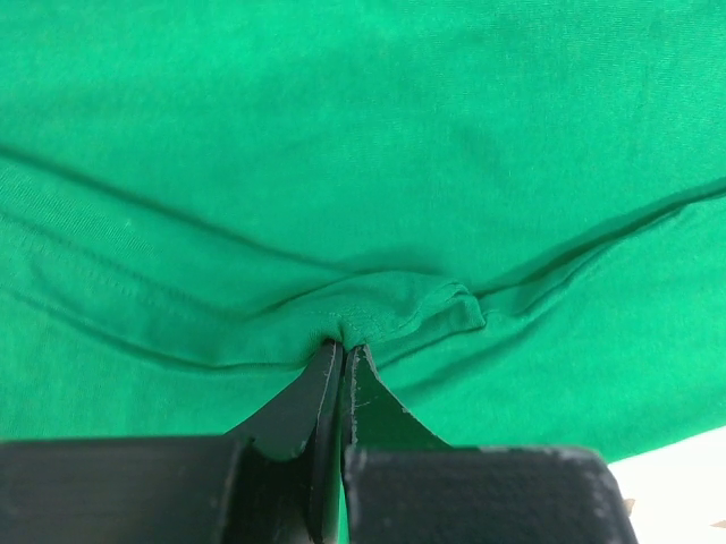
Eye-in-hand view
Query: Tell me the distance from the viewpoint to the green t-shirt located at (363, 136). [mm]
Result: 151
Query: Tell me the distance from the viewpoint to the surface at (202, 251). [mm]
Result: 153
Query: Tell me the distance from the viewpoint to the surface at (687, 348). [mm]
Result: 201
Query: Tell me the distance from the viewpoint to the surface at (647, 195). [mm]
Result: 176
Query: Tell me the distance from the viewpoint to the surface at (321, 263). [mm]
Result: 162
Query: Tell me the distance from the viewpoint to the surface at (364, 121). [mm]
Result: 149
